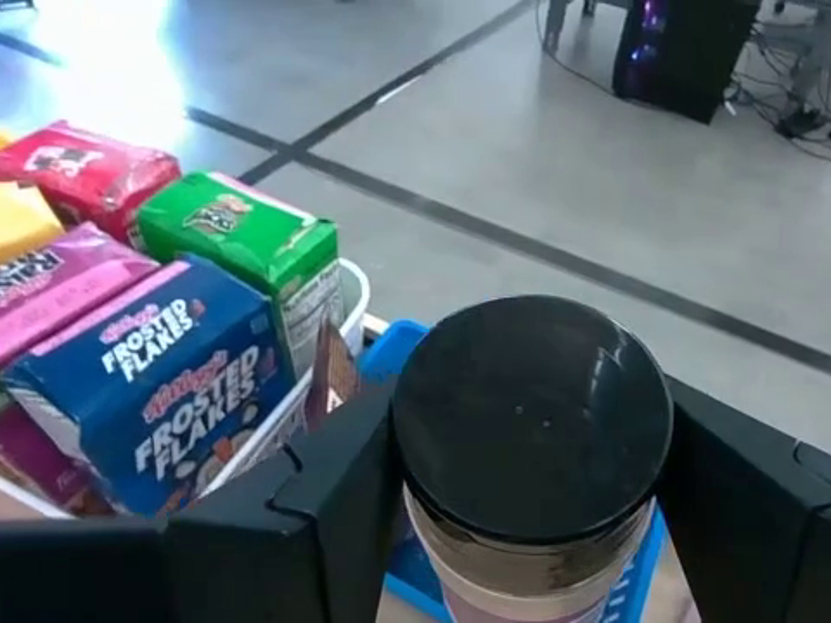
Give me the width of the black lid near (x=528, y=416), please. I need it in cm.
To fit around the black lid near (x=528, y=416), the fingers should spread 4.2 centimetres.
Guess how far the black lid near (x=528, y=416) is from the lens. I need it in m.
From the viewpoint of this photo, the black lid near (x=528, y=416) is 0.086 metres away.
